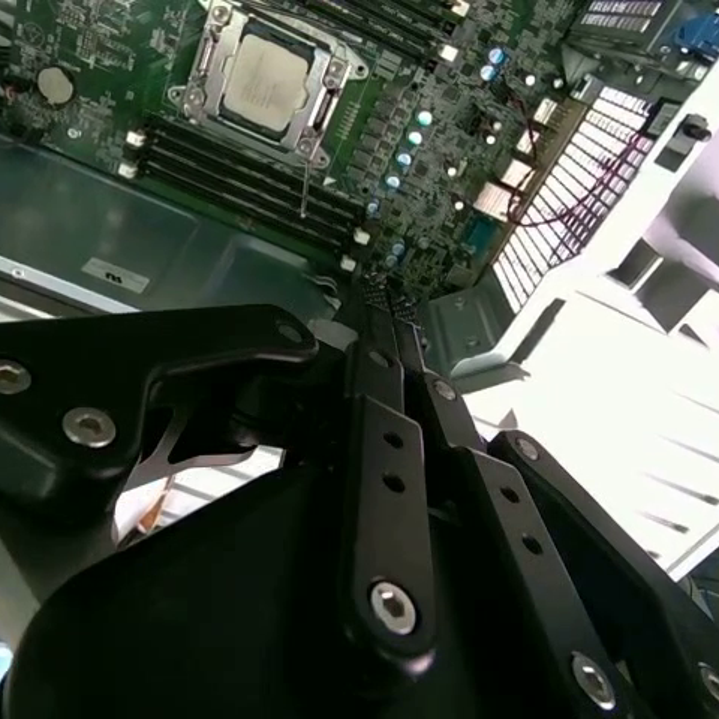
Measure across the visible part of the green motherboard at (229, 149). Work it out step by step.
True size ≈ 28.4 cm
Endpoints: (53, 149), (516, 149)
Size in the image = 516 - 53 = 463 px
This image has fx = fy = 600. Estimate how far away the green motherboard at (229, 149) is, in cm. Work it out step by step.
Distance = focal length * true size / size in the image = 600 * 28.4 / 463 = 36.8 cm
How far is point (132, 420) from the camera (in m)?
0.078
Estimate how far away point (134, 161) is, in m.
0.356
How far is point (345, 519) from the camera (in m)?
0.073
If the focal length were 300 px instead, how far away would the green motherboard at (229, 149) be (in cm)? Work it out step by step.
Distance = focal length * true size / size in the image = 300 * 28.4 / 463 = 18.4 cm
